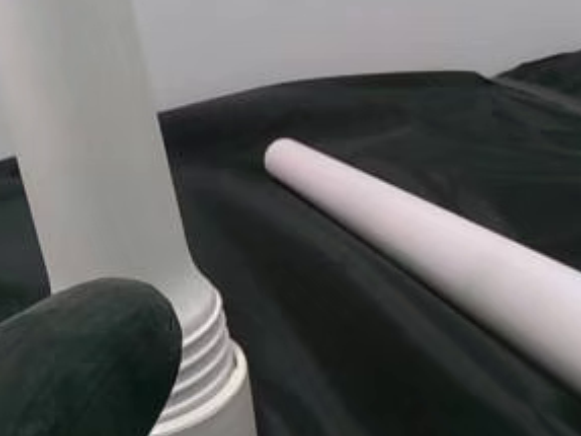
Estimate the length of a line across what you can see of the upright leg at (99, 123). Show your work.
Real size ≈ 3.9 cm
Opposite edges: (14, 147), (154, 108)
Apparent size = √((154 - 14)² + (147 - 108)²) = 145 px
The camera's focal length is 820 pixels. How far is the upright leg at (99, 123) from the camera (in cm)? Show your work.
Distance = focal length · real size / apparent size = 820 · 3.9 / 145 = 22.1 cm
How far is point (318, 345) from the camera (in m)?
0.343
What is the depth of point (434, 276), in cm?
34.5
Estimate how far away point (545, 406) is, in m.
0.272
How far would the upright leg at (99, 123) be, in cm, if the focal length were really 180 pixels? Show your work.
Distance = focal length · real size / apparent size = 180 · 3.9 / 145 = 4.8 cm
